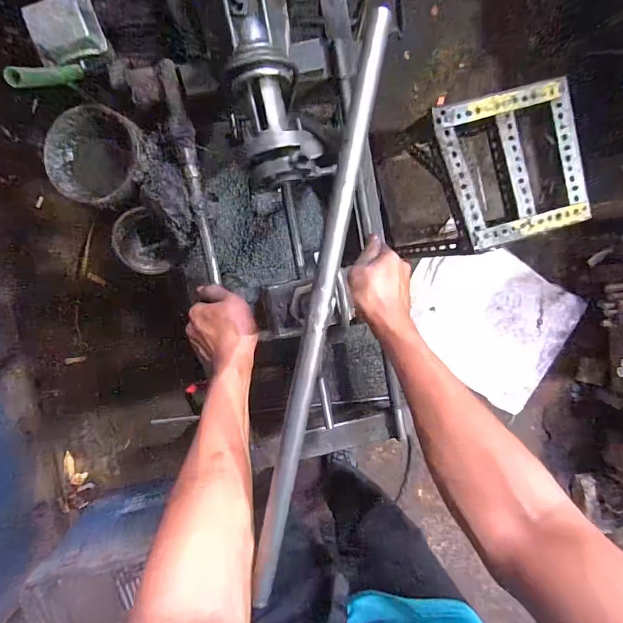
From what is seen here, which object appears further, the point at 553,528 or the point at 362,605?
the point at 362,605

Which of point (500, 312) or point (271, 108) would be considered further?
point (500, 312)

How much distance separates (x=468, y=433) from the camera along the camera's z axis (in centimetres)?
34.3

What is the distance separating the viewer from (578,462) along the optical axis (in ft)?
4.33

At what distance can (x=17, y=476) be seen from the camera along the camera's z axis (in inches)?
43.62

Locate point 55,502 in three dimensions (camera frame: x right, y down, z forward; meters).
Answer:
(-0.760, 0.567, 1.173)

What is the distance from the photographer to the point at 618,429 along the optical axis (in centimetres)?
118.3

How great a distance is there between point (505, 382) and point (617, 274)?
472 millimetres

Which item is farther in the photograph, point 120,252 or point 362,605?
point 120,252

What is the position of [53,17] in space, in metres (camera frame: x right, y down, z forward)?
(-0.315, -0.360, 0.487)

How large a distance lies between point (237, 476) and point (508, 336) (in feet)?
3.93

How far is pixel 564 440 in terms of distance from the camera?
135.1 cm

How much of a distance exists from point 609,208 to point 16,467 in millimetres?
1846

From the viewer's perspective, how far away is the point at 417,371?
391 millimetres

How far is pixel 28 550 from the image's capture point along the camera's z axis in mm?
1096

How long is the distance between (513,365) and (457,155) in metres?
0.91

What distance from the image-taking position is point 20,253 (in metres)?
1.13

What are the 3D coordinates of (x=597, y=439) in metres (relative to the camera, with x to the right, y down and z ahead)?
(0.934, 0.418, 1.255)

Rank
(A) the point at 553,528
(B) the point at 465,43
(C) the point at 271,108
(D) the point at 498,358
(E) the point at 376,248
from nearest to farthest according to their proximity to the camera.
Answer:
(A) the point at 553,528, (C) the point at 271,108, (E) the point at 376,248, (B) the point at 465,43, (D) the point at 498,358

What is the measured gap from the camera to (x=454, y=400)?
1.197 ft

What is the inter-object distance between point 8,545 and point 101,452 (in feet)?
0.98

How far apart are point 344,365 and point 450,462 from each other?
269 millimetres

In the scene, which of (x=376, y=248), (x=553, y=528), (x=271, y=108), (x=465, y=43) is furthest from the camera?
(x=465, y=43)
